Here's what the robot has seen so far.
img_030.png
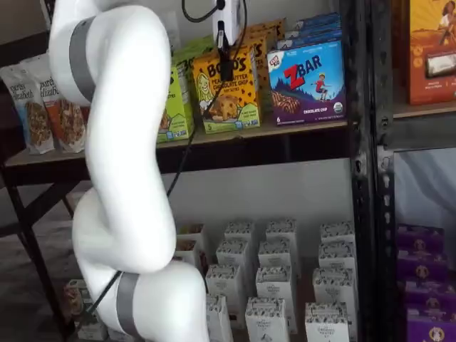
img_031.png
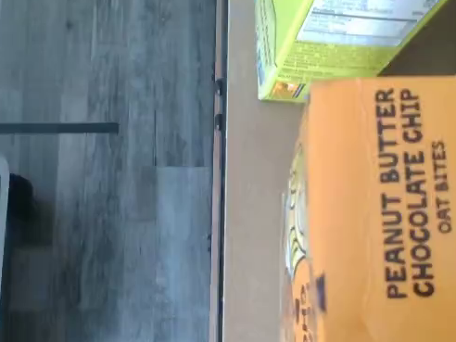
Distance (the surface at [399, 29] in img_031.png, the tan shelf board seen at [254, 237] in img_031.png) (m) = 0.116
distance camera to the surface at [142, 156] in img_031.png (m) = 1.010
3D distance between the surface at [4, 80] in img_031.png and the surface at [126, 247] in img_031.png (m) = 0.381
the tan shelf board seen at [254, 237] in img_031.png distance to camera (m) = 0.266
